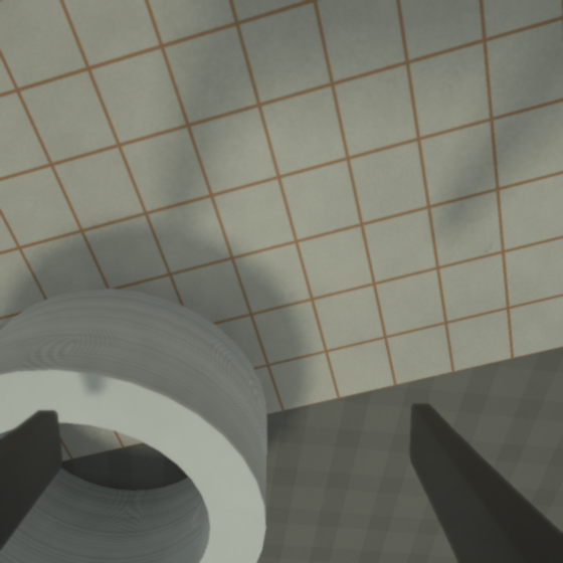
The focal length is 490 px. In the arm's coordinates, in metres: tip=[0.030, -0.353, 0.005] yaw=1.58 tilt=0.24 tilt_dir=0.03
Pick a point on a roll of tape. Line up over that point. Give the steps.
Roll of tape: at (155, 400)
Spot straight below the gripper: (247, 309)
Error right in the picture ≈ -0.021 m
Error up in the picture ≈ -0.001 m
Picture right, in the arm's axes = (cos(yaw), sin(yaw)) = (cos(1.58), sin(1.58)) = (-0.009, 1.000)
Picture up, in the arm's axes = (-sin(yaw), cos(yaw)) = (-1.000, -0.009)
Move = error right · picture right + error up · picture up = -0.021 · (-0.009, 1.000) + (-0.001) · (-1.000, -0.009) = (0.001, -0.021) m
Goal = tip + move = (0.030, -0.353) + (0.001, -0.021) = (0.031, -0.374) m
Length of the move = √(0.001² + (-0.021)²) = 0.021 m
Lined up already (within 0.02 m)? 0.021 ≥ 0.02, so no
